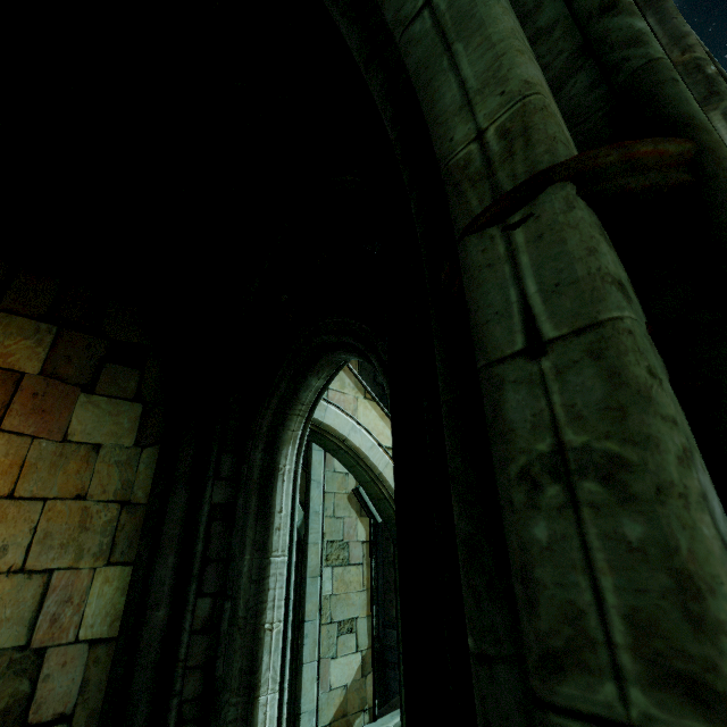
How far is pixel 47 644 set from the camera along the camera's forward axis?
3986mm

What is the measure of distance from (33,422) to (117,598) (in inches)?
95.2

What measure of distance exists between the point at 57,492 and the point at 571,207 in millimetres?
5902

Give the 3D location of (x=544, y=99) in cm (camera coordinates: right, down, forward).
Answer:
(43, -63, 86)

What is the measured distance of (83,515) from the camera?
4543 millimetres

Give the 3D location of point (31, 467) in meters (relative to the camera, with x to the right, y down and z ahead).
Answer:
(-4.00, 1.25, 4.37)

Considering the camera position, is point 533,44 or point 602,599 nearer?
point 602,599

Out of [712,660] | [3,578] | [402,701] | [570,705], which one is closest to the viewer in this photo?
[712,660]

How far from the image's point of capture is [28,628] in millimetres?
3938

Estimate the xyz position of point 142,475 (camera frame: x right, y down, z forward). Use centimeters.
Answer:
(-310, 157, 509)

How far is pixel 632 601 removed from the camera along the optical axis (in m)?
0.49

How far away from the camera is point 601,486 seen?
55cm

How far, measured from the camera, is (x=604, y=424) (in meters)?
0.57

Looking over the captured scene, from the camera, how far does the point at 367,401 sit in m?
7.57

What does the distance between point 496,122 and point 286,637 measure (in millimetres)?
5716

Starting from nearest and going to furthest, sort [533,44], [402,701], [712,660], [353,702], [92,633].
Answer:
[712,660]
[533,44]
[92,633]
[402,701]
[353,702]

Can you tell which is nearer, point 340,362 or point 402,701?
point 340,362

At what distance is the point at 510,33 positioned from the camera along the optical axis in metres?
0.93

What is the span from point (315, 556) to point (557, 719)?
10800 mm

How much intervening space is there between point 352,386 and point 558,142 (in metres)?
6.73

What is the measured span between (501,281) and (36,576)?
5794 millimetres

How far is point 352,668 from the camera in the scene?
32.0ft

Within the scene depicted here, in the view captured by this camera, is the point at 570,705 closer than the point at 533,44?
Yes
